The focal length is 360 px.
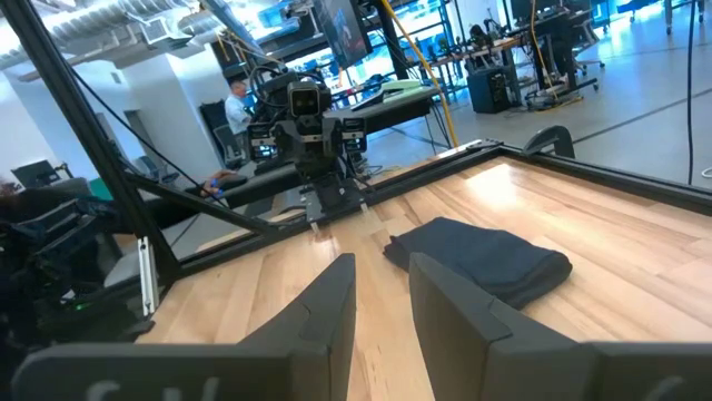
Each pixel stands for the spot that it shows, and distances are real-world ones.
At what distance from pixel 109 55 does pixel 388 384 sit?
6.227m

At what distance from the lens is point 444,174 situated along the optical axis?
0.756 meters

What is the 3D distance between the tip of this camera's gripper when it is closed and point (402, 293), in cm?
34.0

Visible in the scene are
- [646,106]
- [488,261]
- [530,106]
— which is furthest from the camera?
[530,106]

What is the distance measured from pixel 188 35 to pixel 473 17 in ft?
12.688

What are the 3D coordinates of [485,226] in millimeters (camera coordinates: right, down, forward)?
(187, 34, 509)

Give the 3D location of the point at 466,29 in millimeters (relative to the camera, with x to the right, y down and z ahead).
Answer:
(1452, -2208, 4600)

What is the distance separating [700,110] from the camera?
2.695m

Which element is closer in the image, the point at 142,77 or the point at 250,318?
the point at 250,318

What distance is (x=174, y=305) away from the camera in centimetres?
63.1

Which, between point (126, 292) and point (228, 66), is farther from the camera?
point (228, 66)

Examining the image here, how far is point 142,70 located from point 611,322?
6.305 metres

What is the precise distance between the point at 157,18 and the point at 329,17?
4.950 metres

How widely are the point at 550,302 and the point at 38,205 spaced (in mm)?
951

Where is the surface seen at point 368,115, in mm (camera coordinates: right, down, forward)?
(44, -248, 1033)

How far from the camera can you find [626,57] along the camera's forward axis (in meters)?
5.074

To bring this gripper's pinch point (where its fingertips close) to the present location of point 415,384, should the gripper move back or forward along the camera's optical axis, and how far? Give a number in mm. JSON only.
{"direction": "forward", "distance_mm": 196}

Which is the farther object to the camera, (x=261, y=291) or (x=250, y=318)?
(x=261, y=291)

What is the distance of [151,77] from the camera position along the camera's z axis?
529.9 centimetres

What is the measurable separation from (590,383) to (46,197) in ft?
3.265

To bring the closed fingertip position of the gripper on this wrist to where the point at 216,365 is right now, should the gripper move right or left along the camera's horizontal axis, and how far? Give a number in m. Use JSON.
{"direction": "left", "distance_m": 0.024}

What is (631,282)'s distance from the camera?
325 mm

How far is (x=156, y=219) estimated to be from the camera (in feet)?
2.515

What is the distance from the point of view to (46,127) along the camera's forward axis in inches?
186.01

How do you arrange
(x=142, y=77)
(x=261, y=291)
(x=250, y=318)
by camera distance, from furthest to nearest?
(x=142, y=77) > (x=261, y=291) > (x=250, y=318)

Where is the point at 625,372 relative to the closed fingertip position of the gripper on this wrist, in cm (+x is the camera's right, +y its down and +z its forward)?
(1.7, -0.2, -7.3)

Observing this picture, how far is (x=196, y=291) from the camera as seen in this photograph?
2.145ft
